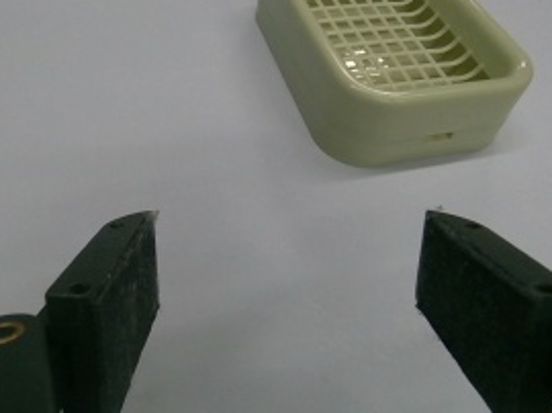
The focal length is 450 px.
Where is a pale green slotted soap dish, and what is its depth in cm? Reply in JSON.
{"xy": [407, 72], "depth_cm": 19.0}
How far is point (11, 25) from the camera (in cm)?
21.2
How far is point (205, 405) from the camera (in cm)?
12.2
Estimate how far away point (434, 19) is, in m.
0.21
